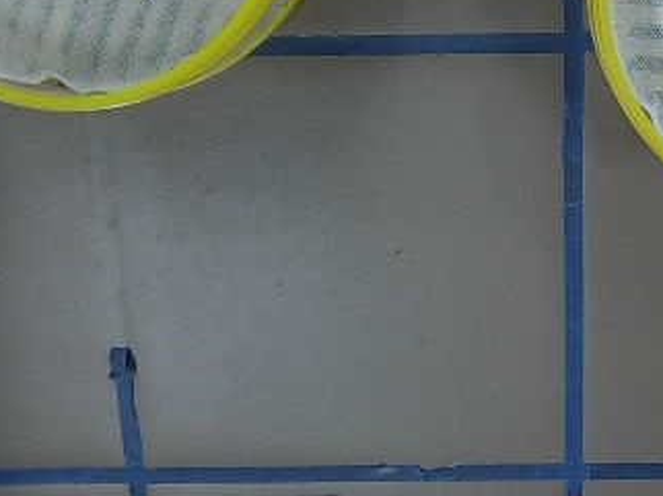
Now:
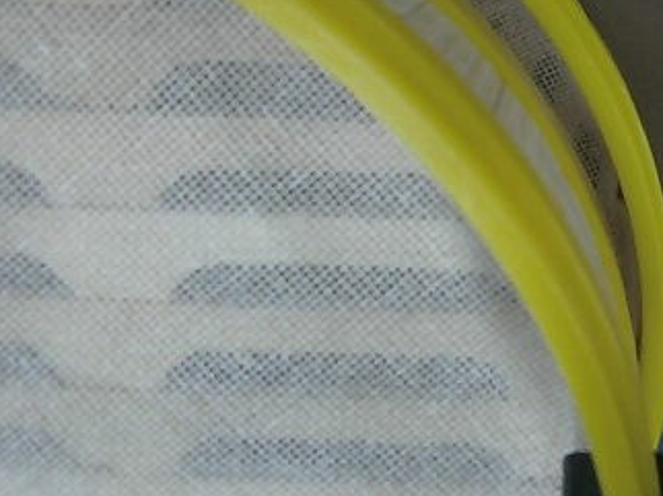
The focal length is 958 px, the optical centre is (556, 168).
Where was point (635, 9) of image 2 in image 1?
out of view
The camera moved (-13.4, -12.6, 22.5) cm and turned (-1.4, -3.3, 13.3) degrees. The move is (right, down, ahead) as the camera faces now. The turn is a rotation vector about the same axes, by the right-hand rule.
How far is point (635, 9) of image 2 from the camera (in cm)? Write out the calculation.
Same point in image 1: out of view, so can't triangulate
Depth ≈ 23.5 cm
